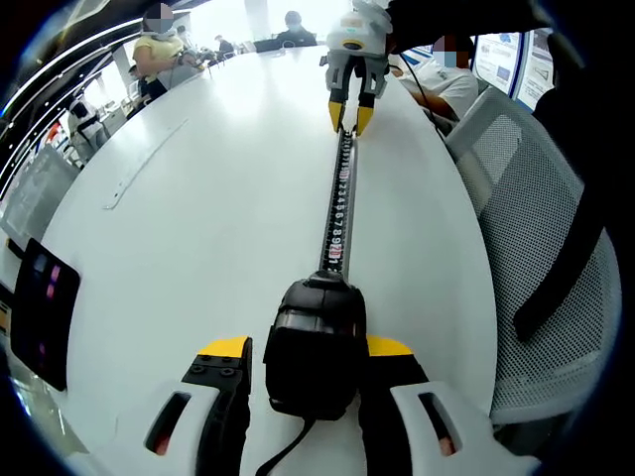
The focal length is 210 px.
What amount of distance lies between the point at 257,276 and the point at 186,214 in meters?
0.134

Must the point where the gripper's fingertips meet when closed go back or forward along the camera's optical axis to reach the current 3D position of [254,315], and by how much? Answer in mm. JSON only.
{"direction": "forward", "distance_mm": 49}

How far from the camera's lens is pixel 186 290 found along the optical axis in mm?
177

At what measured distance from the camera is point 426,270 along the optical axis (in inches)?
7.01

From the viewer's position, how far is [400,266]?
0.596ft

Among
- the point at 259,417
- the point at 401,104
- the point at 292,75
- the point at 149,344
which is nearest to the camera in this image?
the point at 259,417

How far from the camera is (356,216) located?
0.212 metres

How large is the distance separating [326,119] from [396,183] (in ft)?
0.622

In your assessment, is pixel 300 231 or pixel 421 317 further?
pixel 300 231

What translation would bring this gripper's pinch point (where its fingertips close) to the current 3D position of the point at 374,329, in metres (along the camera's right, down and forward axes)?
(0.047, 0.012, 0.038)

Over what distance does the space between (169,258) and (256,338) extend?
137mm

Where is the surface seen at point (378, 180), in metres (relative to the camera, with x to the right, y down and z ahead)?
(0.081, -0.075, 0.239)

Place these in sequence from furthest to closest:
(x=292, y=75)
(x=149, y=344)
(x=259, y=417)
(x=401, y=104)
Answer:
(x=292, y=75), (x=401, y=104), (x=149, y=344), (x=259, y=417)

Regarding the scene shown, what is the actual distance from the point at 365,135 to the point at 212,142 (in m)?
0.263

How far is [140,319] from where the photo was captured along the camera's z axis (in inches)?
6.23

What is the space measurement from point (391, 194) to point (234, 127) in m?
0.309

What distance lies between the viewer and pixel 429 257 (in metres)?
0.185

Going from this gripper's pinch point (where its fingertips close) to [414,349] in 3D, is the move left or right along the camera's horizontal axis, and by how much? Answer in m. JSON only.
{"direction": "right", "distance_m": 0.080}

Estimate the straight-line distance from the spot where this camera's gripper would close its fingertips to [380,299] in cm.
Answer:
7.5

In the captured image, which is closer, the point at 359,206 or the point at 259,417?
the point at 259,417

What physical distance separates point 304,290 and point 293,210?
14.1 centimetres

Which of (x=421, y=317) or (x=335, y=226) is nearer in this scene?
(x=421, y=317)

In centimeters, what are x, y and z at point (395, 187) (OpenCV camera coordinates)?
(10.0, -6.6, 23.3)

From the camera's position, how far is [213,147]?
304mm

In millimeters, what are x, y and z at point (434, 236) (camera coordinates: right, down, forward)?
(130, -6, 196)

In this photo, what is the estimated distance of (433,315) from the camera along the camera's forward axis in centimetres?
15.5

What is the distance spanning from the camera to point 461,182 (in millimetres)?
234
